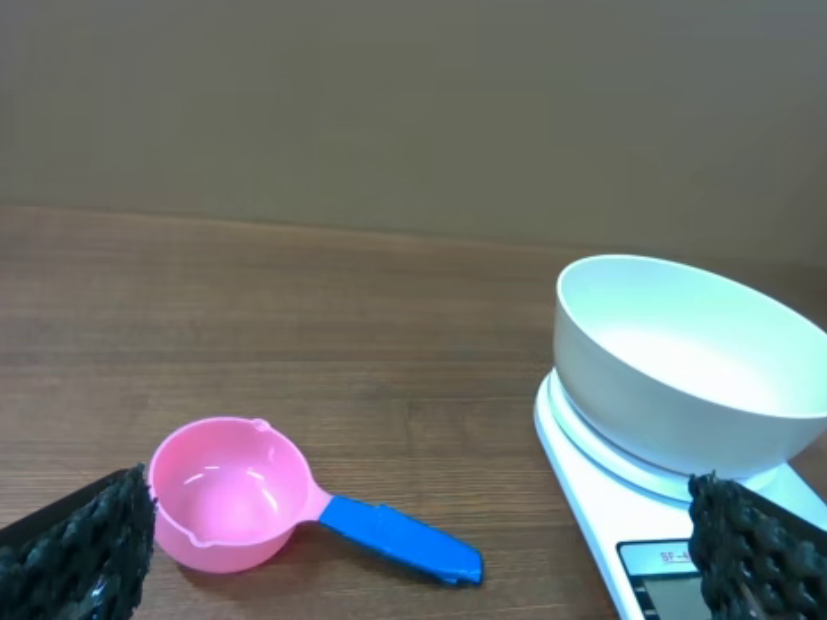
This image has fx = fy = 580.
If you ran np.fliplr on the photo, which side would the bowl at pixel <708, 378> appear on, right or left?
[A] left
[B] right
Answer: A
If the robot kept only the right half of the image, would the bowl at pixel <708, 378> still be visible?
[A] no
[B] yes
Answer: B
